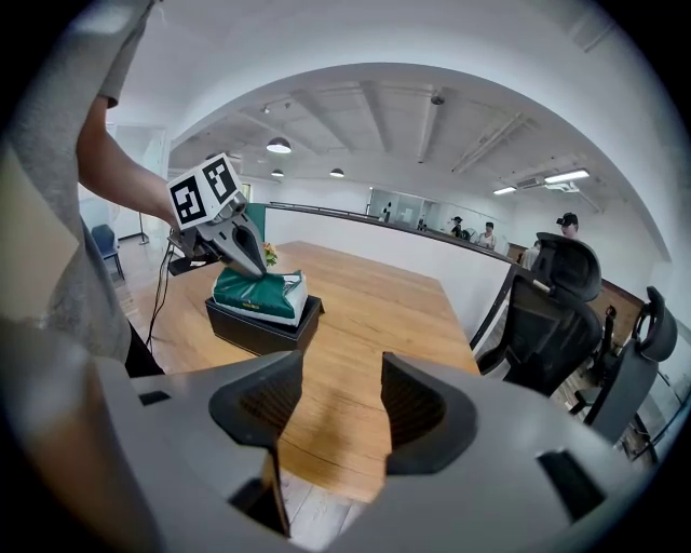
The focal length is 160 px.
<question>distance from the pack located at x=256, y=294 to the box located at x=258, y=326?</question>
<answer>5.8 centimetres</answer>
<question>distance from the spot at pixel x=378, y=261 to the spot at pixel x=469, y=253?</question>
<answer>57.1 centimetres</answer>
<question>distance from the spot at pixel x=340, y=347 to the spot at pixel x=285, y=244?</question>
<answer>89.0 centimetres</answer>
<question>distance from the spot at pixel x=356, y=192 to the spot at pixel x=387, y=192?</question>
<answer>115.8 centimetres</answer>
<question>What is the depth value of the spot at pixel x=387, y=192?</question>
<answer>579.0 centimetres</answer>
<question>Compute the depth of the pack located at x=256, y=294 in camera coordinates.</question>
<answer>24.6 centimetres</answer>
